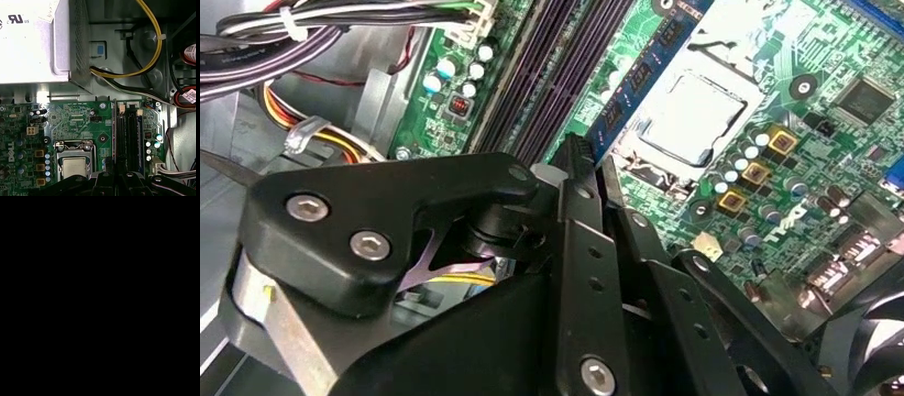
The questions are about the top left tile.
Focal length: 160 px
Query: Which of the surface at (99, 93) and the blue strip at (140, 139) is at the greater distance from the camera?
a: the surface at (99, 93)
b: the blue strip at (140, 139)
Result: a
Query: Estimate the true distance between the surface at (89, 8) and the blue strip at (140, 139).
a: 16.8 cm
b: 33.7 cm
Result: a
Query: Depth reading at the surface at (117, 135)?
a: 20.5 cm
b: 9.4 cm
Result: a
Query: Need to know the nearer one: the surface at (29, 110) or the surface at (190, 92).
a: the surface at (29, 110)
b: the surface at (190, 92)
Result: b
Query: So how far away from us is the surface at (89, 8) in this picture?
a: 9.4 cm
b: 2.3 cm
c: 19.3 cm
d: 4.6 cm
Result: c
Query: Camera distance of the surface at (58, 113)?
a: 12.1 cm
b: 21.6 cm
c: 38.6 cm
d: 69.0 cm
Result: b
Query: How far is the surface at (94, 95) from me, looking through this camera?
a: 32.3 cm
b: 22.5 cm
Result: b
Query: How much is the distance from the surface at (29, 110) to the surface at (190, 92)?
a: 34.9 cm
b: 10.3 cm
c: 5.6 cm
d: 19.0 cm
Result: d
